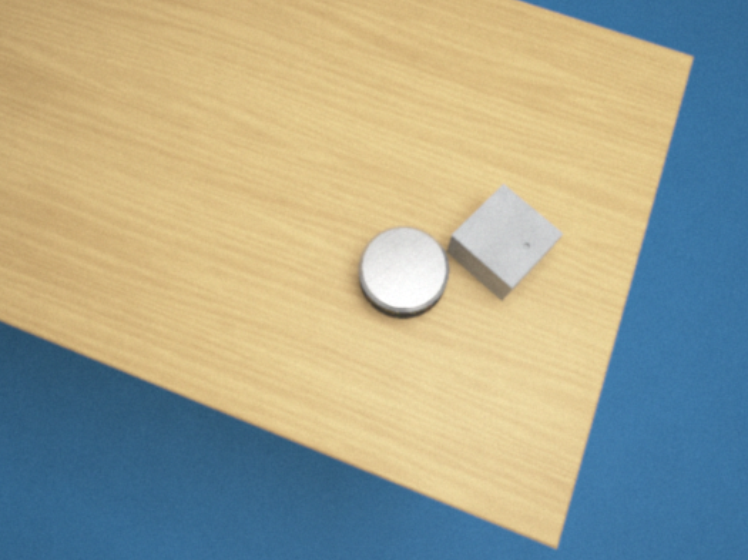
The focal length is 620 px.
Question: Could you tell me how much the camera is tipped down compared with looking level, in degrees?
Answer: 73 degrees.

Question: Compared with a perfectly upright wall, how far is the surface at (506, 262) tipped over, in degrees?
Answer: 90 degrees.

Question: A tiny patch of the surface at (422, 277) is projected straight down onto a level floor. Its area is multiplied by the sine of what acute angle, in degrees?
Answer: 90 degrees.

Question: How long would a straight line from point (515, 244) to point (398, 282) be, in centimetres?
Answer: 11.3 cm.

